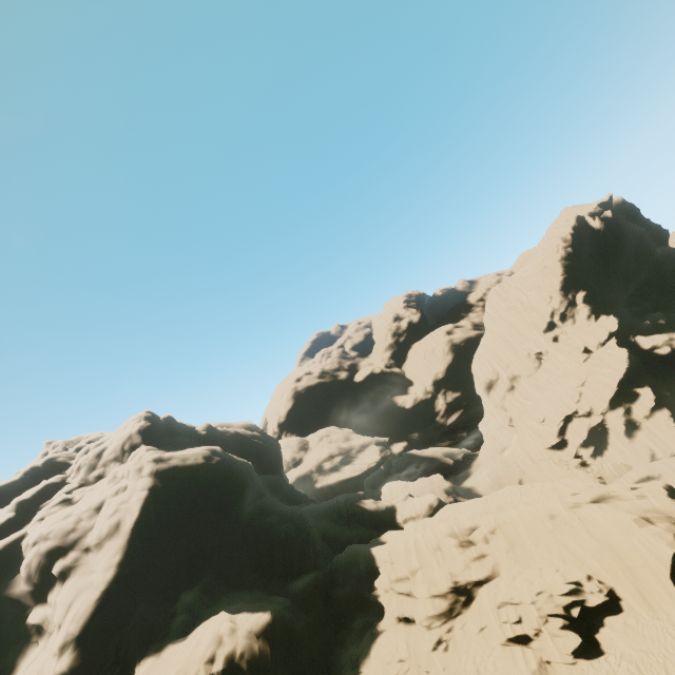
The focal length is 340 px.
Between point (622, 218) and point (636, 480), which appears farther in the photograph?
point (622, 218)

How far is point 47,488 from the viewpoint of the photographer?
140 ft

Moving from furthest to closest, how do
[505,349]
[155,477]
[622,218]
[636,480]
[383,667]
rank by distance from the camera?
1. [505,349]
2. [622,218]
3. [636,480]
4. [155,477]
5. [383,667]

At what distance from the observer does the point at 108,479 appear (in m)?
39.1

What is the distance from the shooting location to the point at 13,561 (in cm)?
3272

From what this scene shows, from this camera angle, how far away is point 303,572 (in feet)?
107

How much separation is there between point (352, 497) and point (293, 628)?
28.0 m

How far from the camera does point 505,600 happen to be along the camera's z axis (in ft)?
63.6

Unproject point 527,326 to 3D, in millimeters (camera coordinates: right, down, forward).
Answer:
(40683, -2367, 72125)

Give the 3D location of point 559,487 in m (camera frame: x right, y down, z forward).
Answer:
(21.87, 14.81, 33.25)

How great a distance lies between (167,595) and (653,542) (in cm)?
3468

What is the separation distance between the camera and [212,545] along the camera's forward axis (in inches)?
1330

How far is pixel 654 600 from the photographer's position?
628 inches

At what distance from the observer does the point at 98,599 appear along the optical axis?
25922 millimetres

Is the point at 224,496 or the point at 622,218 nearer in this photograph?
the point at 224,496

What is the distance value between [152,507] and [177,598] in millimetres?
8633

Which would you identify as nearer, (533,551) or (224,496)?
(533,551)

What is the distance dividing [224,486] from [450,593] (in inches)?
996

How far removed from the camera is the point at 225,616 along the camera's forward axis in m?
23.8

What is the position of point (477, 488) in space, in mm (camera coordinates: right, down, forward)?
(28984, 31391, 70000)

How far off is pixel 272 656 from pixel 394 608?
27.8 ft

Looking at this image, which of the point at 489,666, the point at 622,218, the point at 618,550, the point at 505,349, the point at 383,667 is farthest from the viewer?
the point at 505,349

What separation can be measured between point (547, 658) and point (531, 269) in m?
67.7
